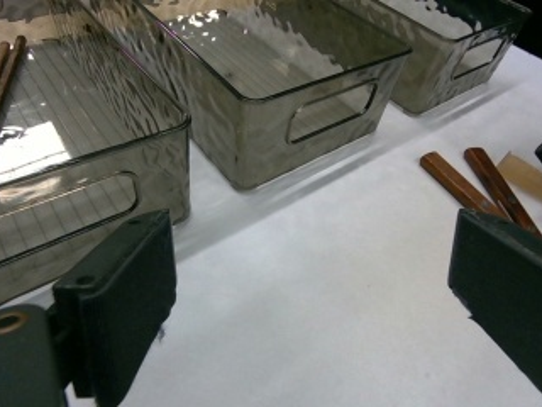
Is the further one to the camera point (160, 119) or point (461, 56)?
point (461, 56)

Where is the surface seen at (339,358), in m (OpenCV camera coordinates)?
(0.036, 0.082, 0.191)

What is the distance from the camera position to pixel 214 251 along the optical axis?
0.227m

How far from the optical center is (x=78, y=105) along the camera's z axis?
0.296 m

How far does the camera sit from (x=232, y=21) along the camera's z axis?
0.429 meters

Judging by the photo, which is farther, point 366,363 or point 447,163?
point 447,163

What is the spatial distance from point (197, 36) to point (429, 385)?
381 mm

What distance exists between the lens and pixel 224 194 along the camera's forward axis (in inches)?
10.16

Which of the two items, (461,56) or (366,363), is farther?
(461,56)

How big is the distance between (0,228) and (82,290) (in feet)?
0.653

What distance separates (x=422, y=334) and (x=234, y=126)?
0.163 metres

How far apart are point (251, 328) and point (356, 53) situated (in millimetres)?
240

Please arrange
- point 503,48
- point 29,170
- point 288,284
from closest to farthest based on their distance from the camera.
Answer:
point 288,284
point 29,170
point 503,48

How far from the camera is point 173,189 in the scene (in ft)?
0.687

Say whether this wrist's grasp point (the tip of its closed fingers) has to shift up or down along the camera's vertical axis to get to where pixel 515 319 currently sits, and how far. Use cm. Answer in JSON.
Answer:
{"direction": "down", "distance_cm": 1.7}

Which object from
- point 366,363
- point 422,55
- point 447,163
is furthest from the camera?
point 422,55

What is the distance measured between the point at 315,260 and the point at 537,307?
16.4 centimetres

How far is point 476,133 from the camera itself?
34.4 centimetres

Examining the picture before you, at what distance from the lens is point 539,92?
1.357 ft

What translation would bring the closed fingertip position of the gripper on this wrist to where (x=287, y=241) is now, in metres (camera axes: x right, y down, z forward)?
(-0.003, 0.017, 0.124)

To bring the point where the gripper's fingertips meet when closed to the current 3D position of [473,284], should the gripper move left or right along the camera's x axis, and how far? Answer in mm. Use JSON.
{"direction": "right", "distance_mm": 35}

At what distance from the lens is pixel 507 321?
76 millimetres

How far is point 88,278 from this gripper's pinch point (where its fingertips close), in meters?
0.066

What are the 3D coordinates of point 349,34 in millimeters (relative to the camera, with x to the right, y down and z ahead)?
(67, -143, 309)

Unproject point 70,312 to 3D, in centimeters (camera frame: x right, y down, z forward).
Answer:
(-3.4, 1.9, 6.4)

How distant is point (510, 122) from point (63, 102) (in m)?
0.414

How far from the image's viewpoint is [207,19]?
0.424m
